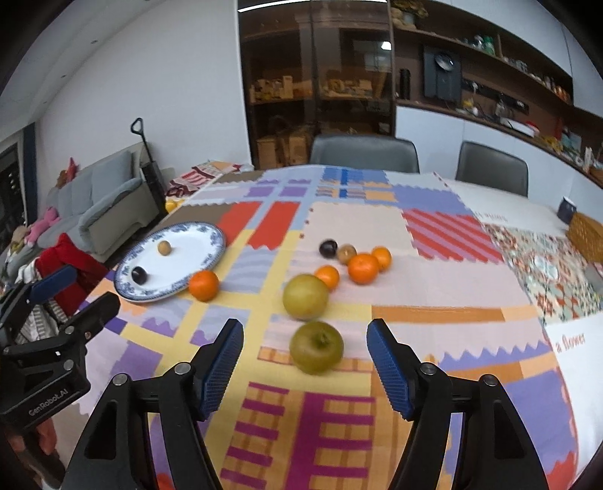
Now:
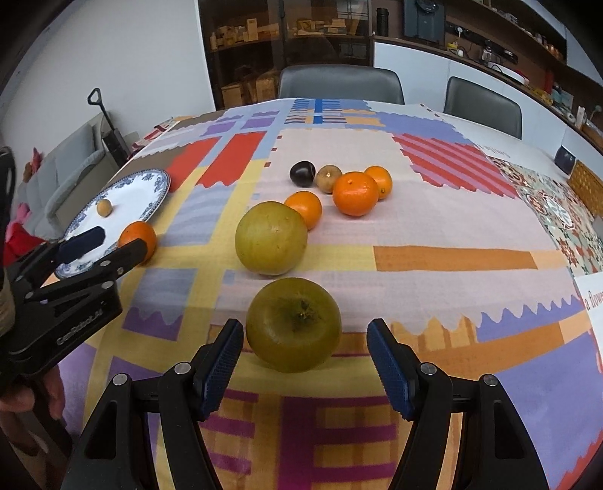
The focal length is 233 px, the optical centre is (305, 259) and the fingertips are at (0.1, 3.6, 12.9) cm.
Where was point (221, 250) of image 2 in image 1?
[268, 300]
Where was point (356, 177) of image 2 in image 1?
[365, 258]
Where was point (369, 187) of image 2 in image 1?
[373, 264]
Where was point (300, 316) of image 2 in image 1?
[321, 341]
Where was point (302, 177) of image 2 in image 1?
[328, 251]
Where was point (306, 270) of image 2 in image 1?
[327, 317]
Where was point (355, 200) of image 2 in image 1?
[362, 274]
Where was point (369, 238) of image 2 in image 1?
[370, 299]
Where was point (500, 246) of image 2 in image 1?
[473, 304]
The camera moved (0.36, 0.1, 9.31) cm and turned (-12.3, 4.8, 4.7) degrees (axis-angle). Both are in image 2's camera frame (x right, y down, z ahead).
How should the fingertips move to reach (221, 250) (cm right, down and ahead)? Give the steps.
Match in image 1: (268, 300)
Lens distortion: too large to triangulate
Depth by eye ≈ 18.4 cm
Right of the camera ≈ -7.0 cm
Down from the camera ≈ -0.7 cm
From the fingertips = (right, down, depth) - fingertips = (-7.0, -0.7, 18.4) - (0.1, 3.6, 12.9) = (-7.1, -4.3, 5.5) cm
Is that point where the fingertips would close? no
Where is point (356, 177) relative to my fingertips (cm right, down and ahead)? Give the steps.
Match in image 1: (365, 258)
Lens distortion: too large to triangulate
Depth by eye ≈ 18.0 cm
Right of the camera ≈ 4.2 cm
Down from the camera ≈ -6.8 cm
From the fingertips = (right, down, depth) - fingertips = (4.2, -6.8, 18.0) - (0.1, 3.6, 12.9) = (4.1, -10.4, 5.1) cm
Is that point where the fingertips would close? no
